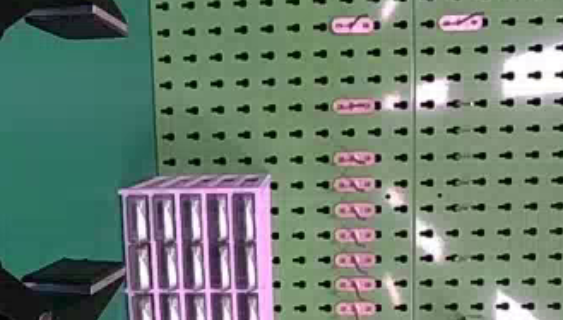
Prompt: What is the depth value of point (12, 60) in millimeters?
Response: Approximately 378 mm.

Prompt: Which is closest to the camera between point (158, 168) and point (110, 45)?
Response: Looks like point (110, 45).

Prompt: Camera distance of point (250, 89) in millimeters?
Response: Around 702 mm.

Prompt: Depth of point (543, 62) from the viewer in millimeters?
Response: I'd say 660 mm.

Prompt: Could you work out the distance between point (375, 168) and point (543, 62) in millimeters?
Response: Estimated: 366 mm.

